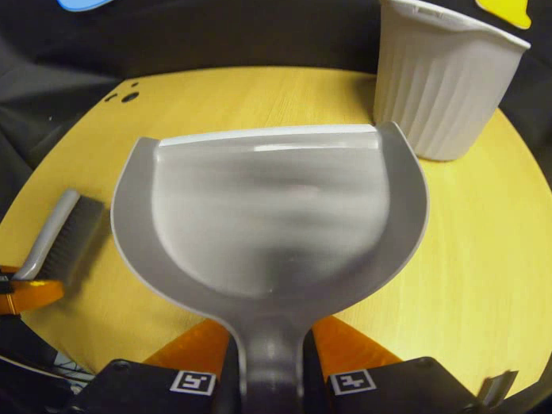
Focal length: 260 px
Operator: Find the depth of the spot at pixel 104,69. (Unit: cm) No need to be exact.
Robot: 47cm
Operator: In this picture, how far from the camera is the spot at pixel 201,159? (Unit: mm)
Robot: 207mm
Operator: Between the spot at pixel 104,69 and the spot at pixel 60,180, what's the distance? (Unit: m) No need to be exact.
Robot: 0.40m
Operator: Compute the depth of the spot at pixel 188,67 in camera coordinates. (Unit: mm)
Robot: 507mm
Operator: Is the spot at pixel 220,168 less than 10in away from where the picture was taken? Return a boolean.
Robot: true
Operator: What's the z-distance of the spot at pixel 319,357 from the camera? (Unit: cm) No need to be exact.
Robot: 9cm
